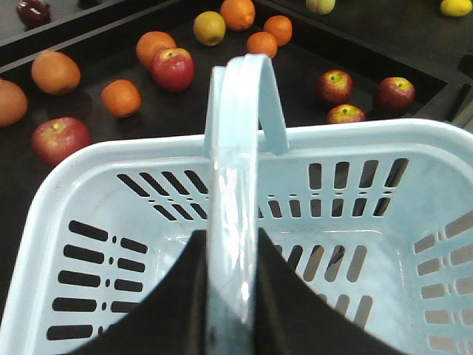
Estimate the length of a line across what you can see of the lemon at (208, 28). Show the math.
True size ≈ 8.2 cm
Edge pixels: (193, 28), (225, 28)
Size in the image = 225 - 193 = 32 px
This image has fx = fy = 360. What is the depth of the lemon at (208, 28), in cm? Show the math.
Distance from the camera = focal length · true size / size in the image = 360 · 8.2 / 32 = 92.2 cm
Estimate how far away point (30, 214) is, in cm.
22.4
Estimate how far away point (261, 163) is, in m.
0.232
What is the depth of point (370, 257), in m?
0.307
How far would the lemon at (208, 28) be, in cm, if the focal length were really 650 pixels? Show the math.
Distance from the camera = focal length · true size / size in the image = 650 · 8.2 / 32 = 166.6 cm
